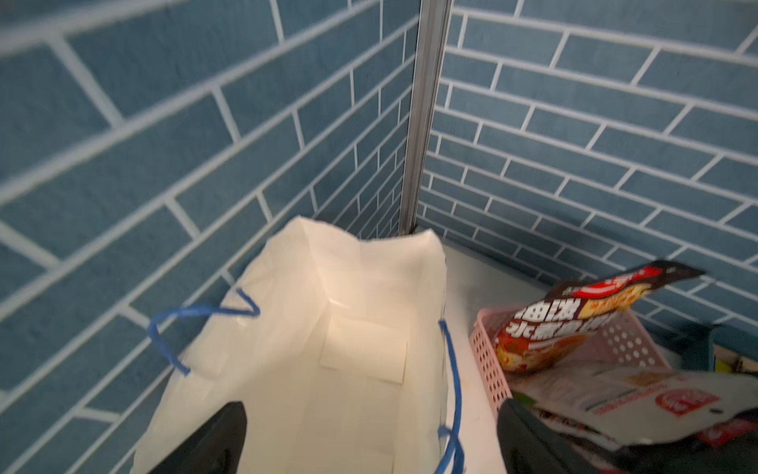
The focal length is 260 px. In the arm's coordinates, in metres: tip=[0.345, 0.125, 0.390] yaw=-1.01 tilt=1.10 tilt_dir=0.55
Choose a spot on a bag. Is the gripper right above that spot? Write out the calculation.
Bag: pixel (333, 367)
Going straight down, the gripper lands at: (367, 449)
Offset right in the image ~ -0.062 m
Offset up in the image ~ 0.111 m
Image right, in the arm's axes = (cos(yaw), sin(yaw)) = (cos(-1.01), sin(-1.01)) = (0.532, -0.847)
Image up, in the arm's axes = (-sin(yaw), cos(yaw)) = (0.847, 0.532)
Move = offset right * image right + offset up * image up = -0.062 * (0.532, -0.847) + 0.111 * (0.847, 0.532) = (0.061, 0.112) m
New position = tip + move = (0.345, 0.125) + (0.061, 0.112) = (0.406, 0.237) m
Length of the move = sqrt(0.061**2 + 0.112**2) = 0.128 m
Lined up (within 0.02 m)? 0.128 >= 0.02, so no
